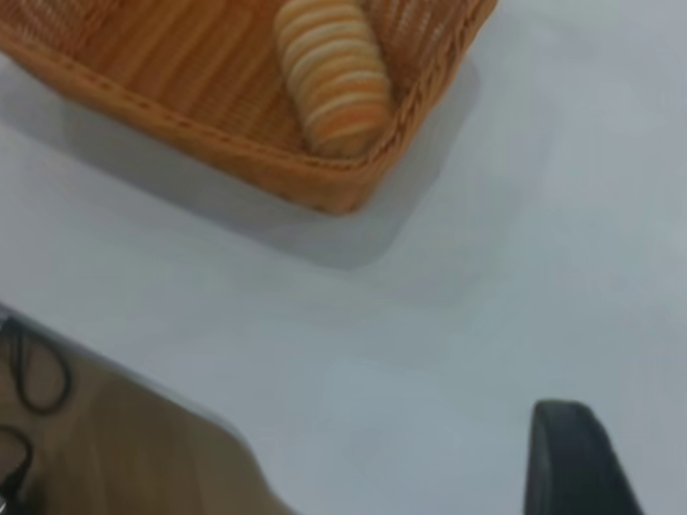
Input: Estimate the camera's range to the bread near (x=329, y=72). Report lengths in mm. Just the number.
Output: 519
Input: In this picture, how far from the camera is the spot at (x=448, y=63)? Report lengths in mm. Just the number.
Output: 491
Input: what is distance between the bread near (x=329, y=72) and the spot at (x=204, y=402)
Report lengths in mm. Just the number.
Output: 210
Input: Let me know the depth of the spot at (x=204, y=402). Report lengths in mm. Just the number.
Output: 482
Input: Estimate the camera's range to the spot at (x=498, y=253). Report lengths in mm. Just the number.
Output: 535
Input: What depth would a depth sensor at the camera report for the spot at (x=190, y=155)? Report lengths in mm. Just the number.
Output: 540
